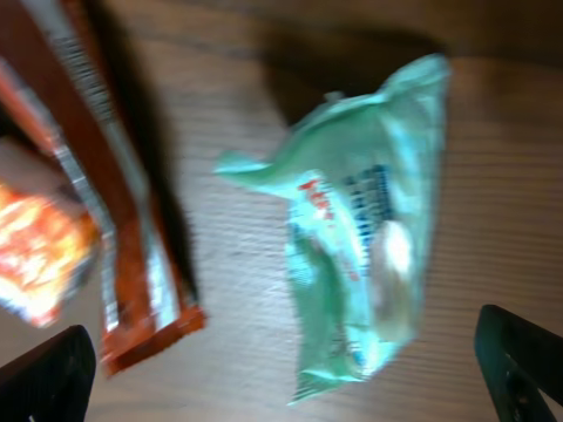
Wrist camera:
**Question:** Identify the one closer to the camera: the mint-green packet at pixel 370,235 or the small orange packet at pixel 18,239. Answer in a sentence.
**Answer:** Between the mint-green packet at pixel 370,235 and the small orange packet at pixel 18,239, the one closer to the camera is the mint-green packet.

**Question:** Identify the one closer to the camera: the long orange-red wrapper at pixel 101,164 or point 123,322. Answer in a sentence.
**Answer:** Between the long orange-red wrapper at pixel 101,164 and point 123,322, the one closer to the camera is the long orange-red wrapper at pixel 101,164.

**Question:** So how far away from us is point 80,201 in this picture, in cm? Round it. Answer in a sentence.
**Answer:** The depth of point 80,201 is 15 cm.

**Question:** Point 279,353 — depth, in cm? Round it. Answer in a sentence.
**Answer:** The distance from the camera to point 279,353 is 20 cm.

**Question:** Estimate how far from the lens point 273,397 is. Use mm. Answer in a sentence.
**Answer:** Relative to the camera, point 273,397 sits at a depth of 215 mm.

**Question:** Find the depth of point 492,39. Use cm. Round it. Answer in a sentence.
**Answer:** The range from the camera to point 492,39 is 13 cm.

